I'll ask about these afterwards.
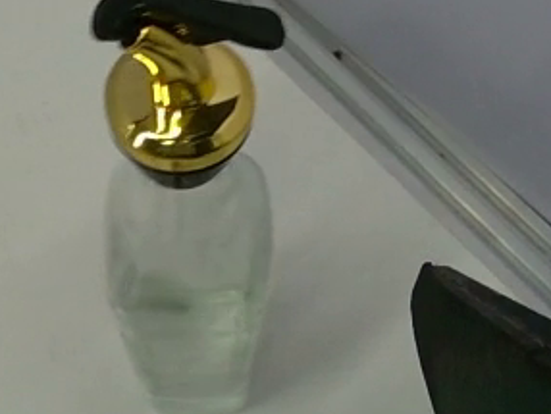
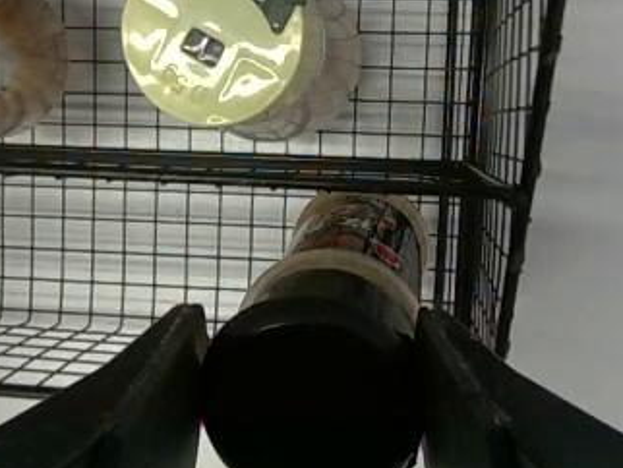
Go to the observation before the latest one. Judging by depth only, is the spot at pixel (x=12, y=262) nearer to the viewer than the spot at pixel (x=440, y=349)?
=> no
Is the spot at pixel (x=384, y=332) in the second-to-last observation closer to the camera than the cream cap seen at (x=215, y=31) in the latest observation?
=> no
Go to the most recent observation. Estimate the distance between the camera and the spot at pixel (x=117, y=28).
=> roughly 0.323 metres
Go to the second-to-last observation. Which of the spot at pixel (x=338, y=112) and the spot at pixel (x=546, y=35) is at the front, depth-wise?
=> the spot at pixel (x=546, y=35)
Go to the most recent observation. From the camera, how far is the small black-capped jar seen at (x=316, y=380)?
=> roughly 0.132 metres
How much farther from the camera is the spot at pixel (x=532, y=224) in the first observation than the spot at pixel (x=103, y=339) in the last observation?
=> 0.137 metres
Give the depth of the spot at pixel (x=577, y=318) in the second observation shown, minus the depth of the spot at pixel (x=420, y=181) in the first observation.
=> -0.149 metres
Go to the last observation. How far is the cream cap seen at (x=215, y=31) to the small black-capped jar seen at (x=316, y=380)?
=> roughly 0.095 metres
